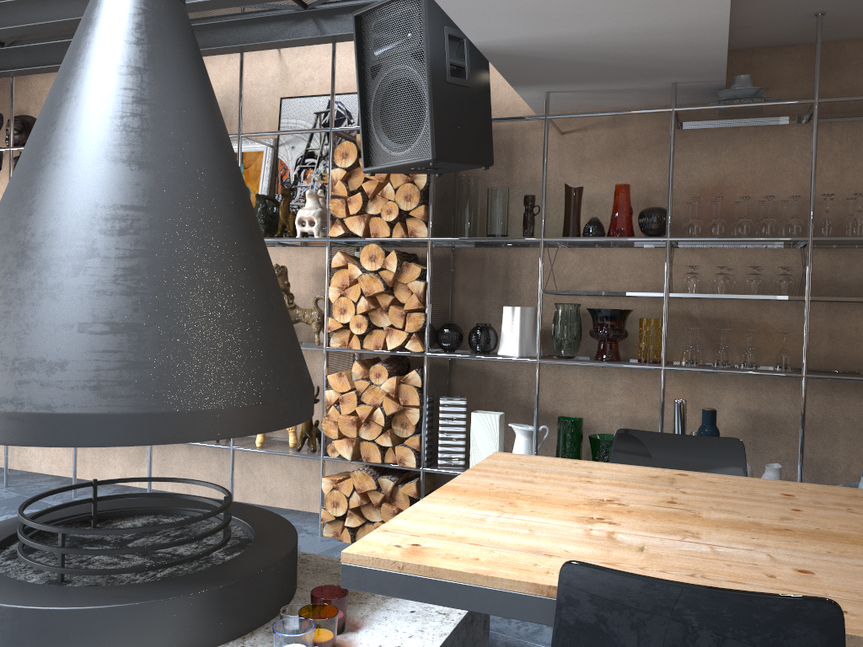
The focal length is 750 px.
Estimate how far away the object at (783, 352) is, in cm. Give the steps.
Endpoints: (782, 331), (782, 371)
Physical span ≈ 18.2 cm
Apparent span = 371 - 331 = 40 px
Distance = focal length × physical span / apparent span = 750 × 18.2 / 40 = 341.2 cm
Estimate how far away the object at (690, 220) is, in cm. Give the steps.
Endpoints: (692, 198), (692, 237)
Physical span ≈ 18.2 cm
Apparent span = 237 - 198 = 39 px
Distance = focal length × physical span / apparent span = 750 × 18.2 / 39 = 350.0 cm
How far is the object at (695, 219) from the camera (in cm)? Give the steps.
Endpoints: (696, 196), (696, 237)
Physical span ≈ 18.3 cm
Apparent span = 237 - 196 = 41 px
Distance = focal length × physical span / apparent span = 750 × 18.3 / 41 = 334.8 cm
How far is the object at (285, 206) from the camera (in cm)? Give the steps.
Endpoints: (294, 181), (293, 237)
Physical span ≈ 30.9 cm
Apparent span = √((294 - 293)² + (237 - 181)²) = 56 px
Distance = focal length × physical span / apparent span = 750 × 30.9 / 56 = 413.8 cm
